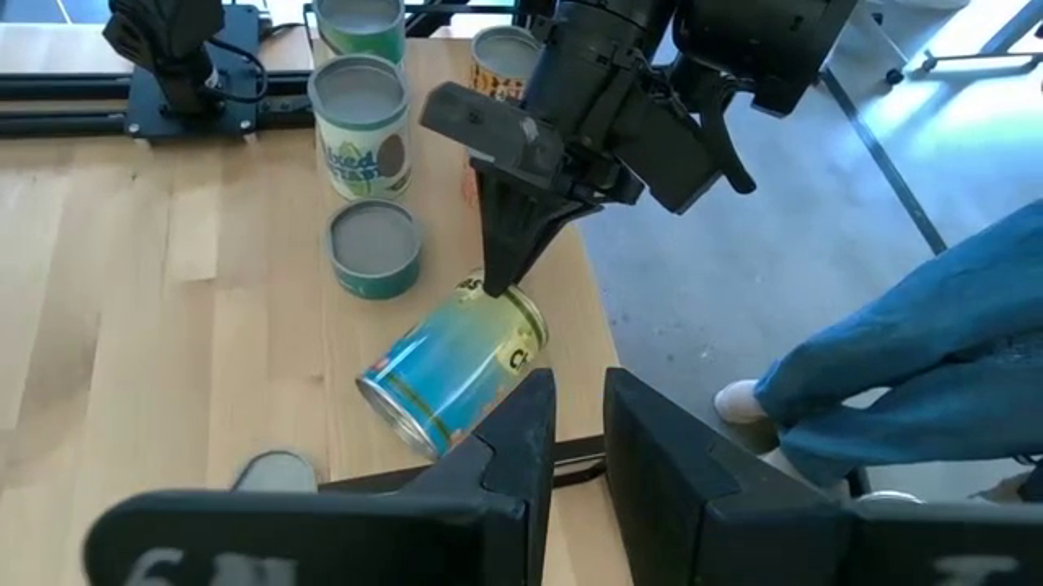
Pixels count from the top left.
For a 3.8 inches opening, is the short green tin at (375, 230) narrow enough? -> yes
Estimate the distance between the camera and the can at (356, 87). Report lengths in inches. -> About 13.8 inches from the camera.
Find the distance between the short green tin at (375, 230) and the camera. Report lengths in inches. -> Somewhere near 14.3 inches.
